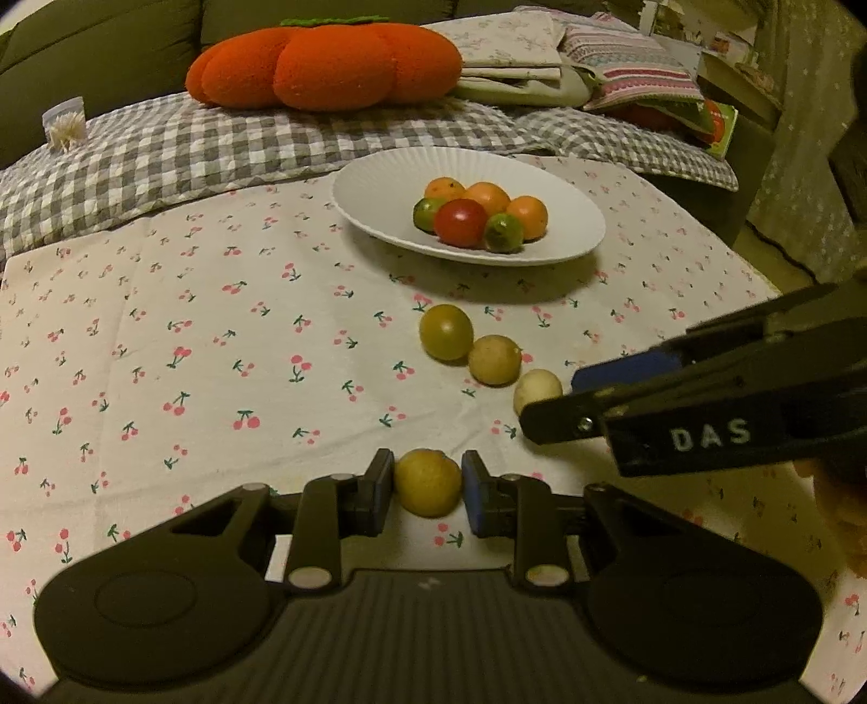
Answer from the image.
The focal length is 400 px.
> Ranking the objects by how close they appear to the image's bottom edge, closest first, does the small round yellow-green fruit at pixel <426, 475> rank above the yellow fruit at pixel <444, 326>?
Yes.
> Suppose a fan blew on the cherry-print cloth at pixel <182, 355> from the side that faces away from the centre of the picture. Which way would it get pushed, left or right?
Right.
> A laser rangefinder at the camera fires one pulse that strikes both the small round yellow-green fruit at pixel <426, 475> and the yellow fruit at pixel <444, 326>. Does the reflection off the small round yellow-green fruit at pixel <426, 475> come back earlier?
Yes.
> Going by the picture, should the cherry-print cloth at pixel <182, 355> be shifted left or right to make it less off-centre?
Right.
